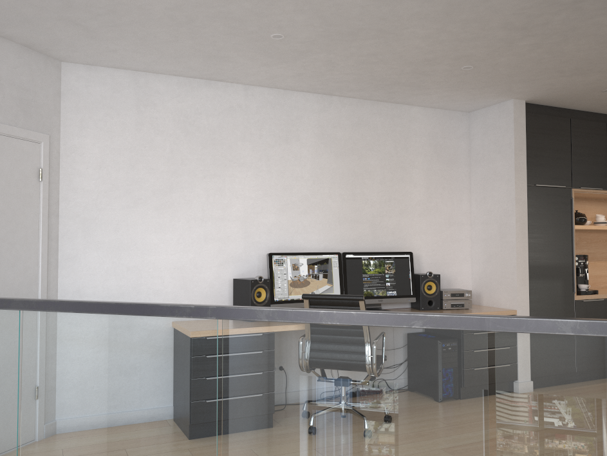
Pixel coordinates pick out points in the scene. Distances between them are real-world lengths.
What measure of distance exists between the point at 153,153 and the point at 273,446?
291 cm

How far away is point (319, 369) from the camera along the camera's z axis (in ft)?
6.88

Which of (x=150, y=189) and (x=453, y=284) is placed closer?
(x=150, y=189)

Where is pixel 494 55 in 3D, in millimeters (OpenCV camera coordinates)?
(1364, -1238, 4072)

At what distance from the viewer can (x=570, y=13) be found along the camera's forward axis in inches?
132

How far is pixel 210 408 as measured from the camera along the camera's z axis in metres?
2.25

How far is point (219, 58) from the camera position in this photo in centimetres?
413

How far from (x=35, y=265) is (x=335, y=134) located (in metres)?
2.70

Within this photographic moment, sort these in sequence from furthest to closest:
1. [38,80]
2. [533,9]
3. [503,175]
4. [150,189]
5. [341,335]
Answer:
[503,175] > [150,189] > [38,80] > [533,9] > [341,335]

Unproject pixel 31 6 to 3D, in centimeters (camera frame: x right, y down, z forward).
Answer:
(-155, -126, 323)

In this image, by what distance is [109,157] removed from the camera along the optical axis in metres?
4.33

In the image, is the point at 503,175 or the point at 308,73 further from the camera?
the point at 503,175

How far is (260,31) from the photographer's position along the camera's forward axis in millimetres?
3616

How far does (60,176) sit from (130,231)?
0.64 metres

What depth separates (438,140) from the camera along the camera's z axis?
5.65m

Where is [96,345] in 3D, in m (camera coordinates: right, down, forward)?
(-0.88, 0.50, 2.44)

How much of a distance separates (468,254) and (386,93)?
1864 millimetres

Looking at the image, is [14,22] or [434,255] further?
[434,255]

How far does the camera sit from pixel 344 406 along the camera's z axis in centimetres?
206

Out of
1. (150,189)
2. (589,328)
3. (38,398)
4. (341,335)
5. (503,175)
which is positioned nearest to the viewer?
(589,328)

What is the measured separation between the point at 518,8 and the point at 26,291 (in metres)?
3.60

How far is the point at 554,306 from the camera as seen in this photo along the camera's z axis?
5.42 metres

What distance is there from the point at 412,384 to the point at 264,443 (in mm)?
617
